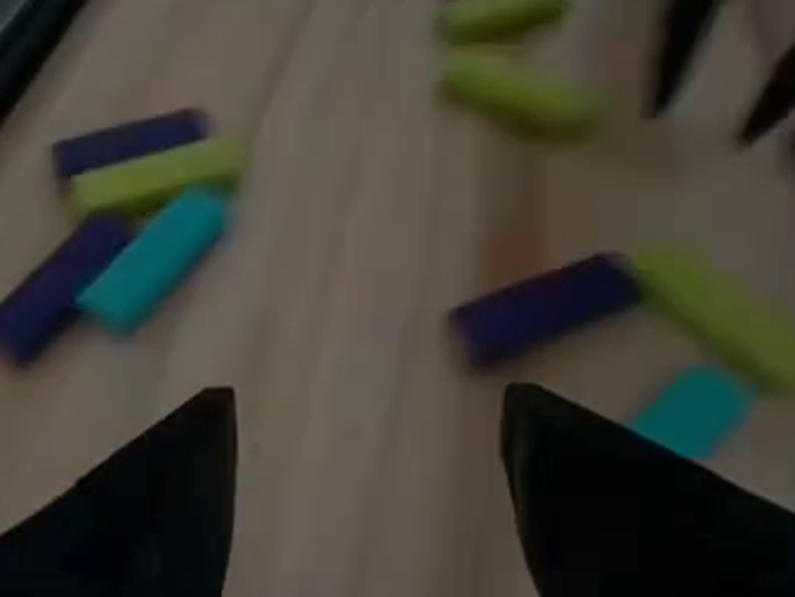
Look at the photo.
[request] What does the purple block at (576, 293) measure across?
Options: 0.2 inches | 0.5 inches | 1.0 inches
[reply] 1.0 inches
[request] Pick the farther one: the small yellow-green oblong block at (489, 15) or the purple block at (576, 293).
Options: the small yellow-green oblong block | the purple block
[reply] the small yellow-green oblong block
